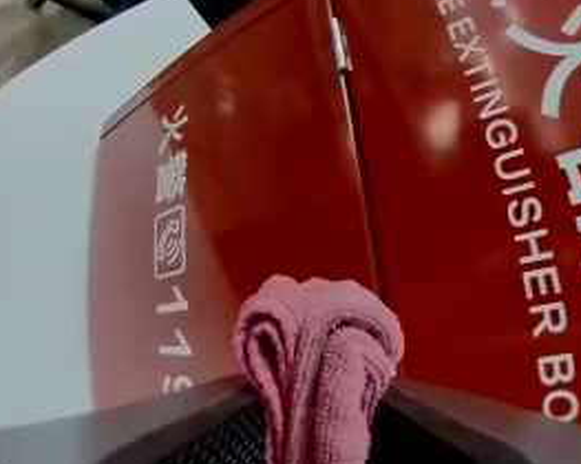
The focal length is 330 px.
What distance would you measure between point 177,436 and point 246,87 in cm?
19.2

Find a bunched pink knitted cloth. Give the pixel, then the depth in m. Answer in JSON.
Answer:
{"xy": [314, 372], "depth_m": 0.086}

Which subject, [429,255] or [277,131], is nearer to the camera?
[429,255]

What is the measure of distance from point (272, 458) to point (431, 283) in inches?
3.15

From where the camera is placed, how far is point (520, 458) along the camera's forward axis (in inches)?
1.96

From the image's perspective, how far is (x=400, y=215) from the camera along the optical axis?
0.425 ft

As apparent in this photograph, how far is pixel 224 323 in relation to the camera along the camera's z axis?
0.182 metres

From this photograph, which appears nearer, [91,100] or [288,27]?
[288,27]

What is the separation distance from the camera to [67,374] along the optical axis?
281 mm

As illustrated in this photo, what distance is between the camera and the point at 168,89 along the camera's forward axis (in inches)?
10.42

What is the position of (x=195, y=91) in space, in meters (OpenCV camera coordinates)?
(-0.074, -0.105, 0.238)

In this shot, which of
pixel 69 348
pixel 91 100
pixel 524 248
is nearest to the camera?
pixel 524 248

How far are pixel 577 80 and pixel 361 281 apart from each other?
0.116 m

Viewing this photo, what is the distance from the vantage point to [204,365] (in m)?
0.189

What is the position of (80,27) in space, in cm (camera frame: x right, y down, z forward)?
(-83.4, -77.5, 106.4)

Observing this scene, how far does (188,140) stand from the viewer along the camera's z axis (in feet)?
0.759

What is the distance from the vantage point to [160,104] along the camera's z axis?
269mm

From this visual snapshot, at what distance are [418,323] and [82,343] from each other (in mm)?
321
